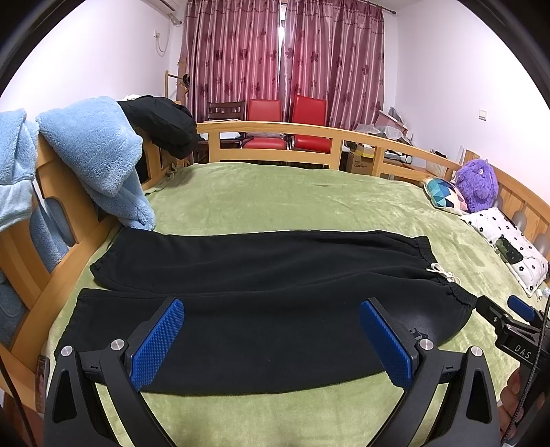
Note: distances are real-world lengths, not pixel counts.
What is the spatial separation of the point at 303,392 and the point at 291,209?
0.592 meters

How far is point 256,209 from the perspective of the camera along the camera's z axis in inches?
28.64

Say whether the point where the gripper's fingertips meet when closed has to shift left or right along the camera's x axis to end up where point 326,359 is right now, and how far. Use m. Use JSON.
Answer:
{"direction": "right", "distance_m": 0.090}

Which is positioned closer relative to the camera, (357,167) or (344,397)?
(344,397)

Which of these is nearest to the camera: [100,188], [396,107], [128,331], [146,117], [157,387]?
[157,387]

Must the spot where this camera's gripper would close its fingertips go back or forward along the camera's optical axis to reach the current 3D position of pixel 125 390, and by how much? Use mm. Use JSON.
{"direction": "back", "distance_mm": 88}

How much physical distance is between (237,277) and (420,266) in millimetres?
489

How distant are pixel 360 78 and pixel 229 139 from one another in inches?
69.54

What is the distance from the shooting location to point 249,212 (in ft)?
2.308

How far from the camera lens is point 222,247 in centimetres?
53.4

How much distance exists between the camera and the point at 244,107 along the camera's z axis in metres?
1.984

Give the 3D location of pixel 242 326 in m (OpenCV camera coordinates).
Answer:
(-0.054, 0.153, 0.351)

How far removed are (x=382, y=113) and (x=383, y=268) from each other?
7.791 feet

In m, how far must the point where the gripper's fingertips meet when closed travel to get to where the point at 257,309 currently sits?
0.258

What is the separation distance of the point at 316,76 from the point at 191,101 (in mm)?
1443

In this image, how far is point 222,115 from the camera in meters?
1.998

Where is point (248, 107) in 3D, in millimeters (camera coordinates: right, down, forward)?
(-265, -1418, 1949)

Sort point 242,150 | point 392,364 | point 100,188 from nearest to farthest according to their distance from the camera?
point 392,364 → point 100,188 → point 242,150

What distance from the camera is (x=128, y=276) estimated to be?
40.9 cm

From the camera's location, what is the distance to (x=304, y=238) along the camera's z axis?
0.575 metres

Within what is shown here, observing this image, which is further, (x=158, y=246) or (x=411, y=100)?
(x=411, y=100)

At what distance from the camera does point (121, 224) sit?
577 mm

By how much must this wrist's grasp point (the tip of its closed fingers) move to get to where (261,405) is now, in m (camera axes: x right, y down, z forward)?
(-0.016, 0.207, 0.109)

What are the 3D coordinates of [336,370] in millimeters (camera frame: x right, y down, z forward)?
(104, 213, 286)

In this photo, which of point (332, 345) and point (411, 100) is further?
point (411, 100)

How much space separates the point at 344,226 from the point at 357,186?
1.381 ft

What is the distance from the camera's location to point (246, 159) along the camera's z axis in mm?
1089
